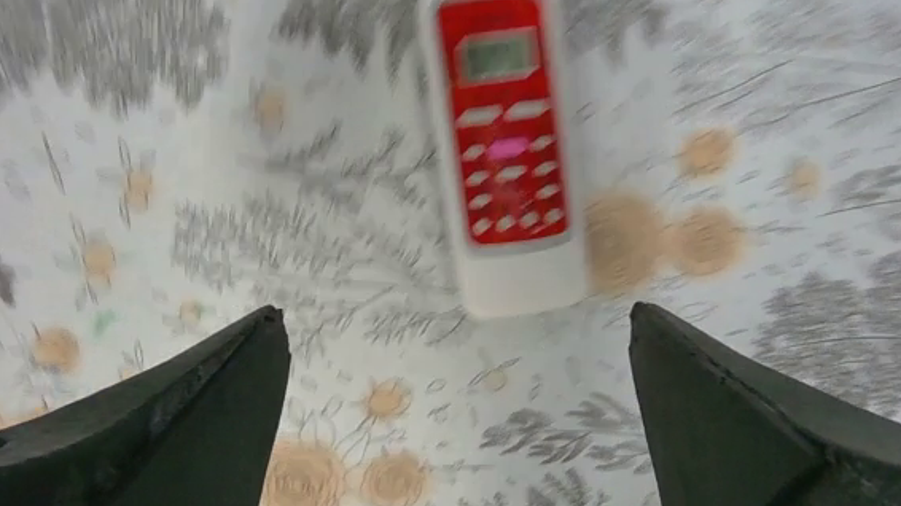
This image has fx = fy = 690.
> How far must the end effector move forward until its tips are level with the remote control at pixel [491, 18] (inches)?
5.9 in
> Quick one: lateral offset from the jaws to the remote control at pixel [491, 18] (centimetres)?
1.2 cm right
